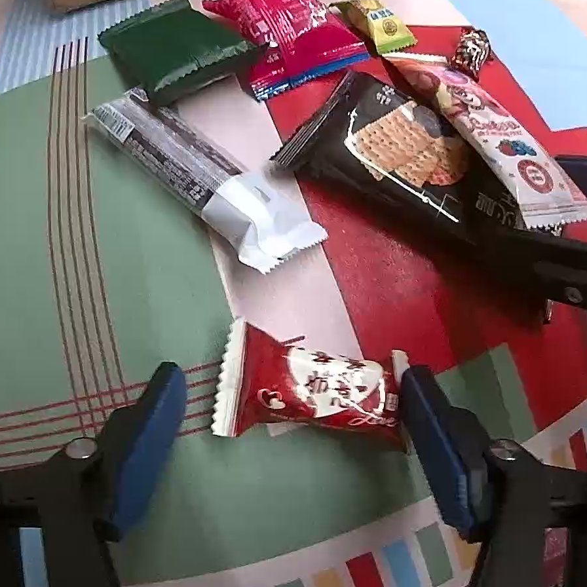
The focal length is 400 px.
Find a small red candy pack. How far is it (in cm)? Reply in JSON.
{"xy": [270, 379], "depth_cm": 10.9}
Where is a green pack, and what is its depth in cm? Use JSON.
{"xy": [171, 51], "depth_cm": 14.5}
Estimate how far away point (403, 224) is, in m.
0.15
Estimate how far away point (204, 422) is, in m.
0.12
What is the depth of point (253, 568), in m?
0.10
